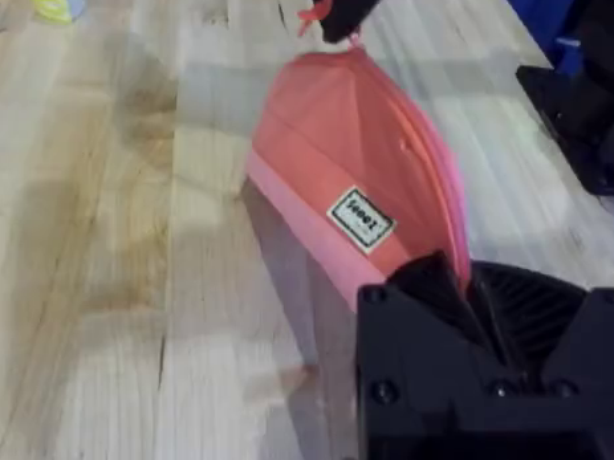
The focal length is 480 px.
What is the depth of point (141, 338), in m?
0.28
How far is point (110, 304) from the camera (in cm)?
28.6
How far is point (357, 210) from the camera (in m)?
0.22
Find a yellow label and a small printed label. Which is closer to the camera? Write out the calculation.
Yellow label: at (49, 11), depth ≈ 42.1 cm
Small printed label: at (365, 223), depth ≈ 22.0 cm
Compare the depths: 22.0 < 42.1
Closer to the camera: small printed label
